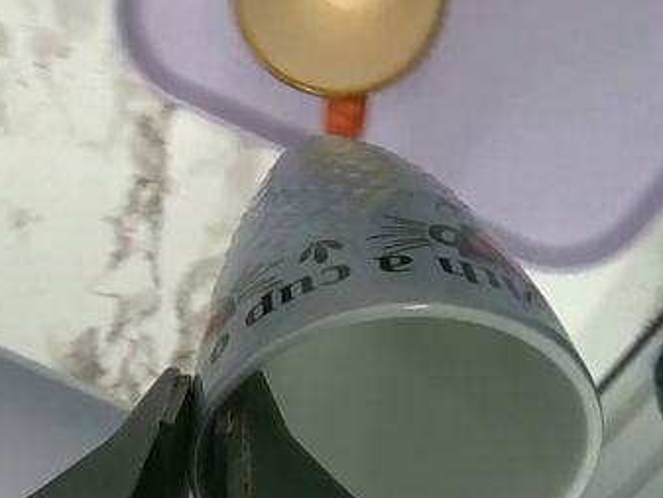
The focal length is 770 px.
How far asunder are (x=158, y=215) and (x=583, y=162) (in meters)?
0.180

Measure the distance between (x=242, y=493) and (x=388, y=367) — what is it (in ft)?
0.331

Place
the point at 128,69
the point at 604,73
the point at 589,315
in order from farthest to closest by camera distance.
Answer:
the point at 589,315 → the point at 128,69 → the point at 604,73

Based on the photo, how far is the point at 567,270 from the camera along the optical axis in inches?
12.72

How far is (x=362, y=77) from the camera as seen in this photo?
9.73 inches

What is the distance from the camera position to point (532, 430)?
0.481ft

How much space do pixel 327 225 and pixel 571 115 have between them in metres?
0.186

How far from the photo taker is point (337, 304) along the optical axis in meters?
0.116

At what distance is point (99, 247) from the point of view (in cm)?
36.1

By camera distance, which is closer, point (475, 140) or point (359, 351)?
point (359, 351)

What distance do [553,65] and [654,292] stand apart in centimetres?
10.9

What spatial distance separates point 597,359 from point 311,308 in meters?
0.270

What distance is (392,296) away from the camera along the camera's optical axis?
116 millimetres

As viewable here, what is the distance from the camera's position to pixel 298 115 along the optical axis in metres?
0.312

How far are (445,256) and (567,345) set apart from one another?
0.024 m

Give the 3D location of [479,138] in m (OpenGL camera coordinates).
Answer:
(0.056, 0.042, -0.308)

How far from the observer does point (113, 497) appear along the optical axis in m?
0.081

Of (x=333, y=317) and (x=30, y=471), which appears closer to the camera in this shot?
(x=333, y=317)

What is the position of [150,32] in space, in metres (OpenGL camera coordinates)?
(-0.071, 0.085, -0.302)

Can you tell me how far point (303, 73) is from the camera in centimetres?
24.8

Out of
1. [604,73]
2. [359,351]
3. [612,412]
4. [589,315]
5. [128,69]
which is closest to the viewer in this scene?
[359,351]

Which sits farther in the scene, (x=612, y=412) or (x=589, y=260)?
(x=612, y=412)

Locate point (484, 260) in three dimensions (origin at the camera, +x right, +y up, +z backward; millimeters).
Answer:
(26, -2, -135)
